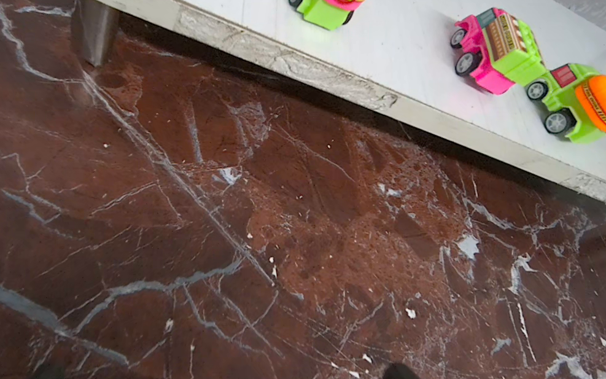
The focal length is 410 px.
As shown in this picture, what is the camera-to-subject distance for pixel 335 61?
0.659 ft

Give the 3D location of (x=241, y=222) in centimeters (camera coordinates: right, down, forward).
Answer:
(-3.3, 1.5, 21.3)

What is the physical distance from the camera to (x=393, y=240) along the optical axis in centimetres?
26.6

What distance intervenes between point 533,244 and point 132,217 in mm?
293

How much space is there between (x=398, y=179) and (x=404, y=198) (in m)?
0.012

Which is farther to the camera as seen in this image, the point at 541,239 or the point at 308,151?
the point at 541,239

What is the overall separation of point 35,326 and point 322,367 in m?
0.126

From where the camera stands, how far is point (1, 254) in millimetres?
146

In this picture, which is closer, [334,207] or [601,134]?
[334,207]

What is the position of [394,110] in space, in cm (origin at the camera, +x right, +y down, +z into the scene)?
(4.6, -4.0, 22.7)

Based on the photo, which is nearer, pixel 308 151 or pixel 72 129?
pixel 72 129

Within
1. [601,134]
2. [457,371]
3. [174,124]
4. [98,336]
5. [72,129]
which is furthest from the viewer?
[601,134]

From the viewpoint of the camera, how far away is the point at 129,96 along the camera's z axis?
20.6cm

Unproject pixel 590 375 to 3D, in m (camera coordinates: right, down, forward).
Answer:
(0.177, 0.108, 0.311)

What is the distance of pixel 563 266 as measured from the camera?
1.156 ft

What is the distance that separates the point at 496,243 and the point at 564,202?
116 millimetres

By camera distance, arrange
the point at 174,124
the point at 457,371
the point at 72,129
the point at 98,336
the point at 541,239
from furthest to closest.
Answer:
the point at 541,239 > the point at 457,371 > the point at 174,124 > the point at 72,129 > the point at 98,336

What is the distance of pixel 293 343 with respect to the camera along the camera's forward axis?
20.2 cm

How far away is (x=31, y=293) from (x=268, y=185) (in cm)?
12.6

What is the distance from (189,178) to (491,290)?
0.677 ft

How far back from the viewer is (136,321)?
0.166 metres

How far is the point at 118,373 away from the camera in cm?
15.5

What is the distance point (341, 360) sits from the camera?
0.213m
